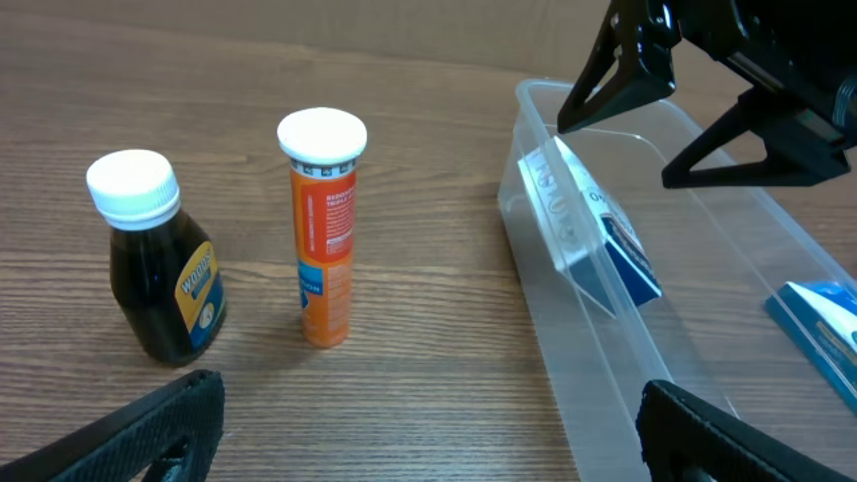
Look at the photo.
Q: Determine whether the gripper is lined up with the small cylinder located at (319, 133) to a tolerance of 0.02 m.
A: no
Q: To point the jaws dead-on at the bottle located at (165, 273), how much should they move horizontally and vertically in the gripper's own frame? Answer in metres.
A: 0.117 m to the left; 0.024 m down
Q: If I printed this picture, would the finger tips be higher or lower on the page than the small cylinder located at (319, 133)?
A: lower
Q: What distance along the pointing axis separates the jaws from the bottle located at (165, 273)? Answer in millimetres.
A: ~94 mm
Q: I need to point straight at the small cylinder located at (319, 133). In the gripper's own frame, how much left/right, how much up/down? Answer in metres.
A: 0.042 m to the left; 0.037 m up
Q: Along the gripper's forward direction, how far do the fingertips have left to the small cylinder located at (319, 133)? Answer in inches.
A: ~3.7 in
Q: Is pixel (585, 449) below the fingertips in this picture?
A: yes
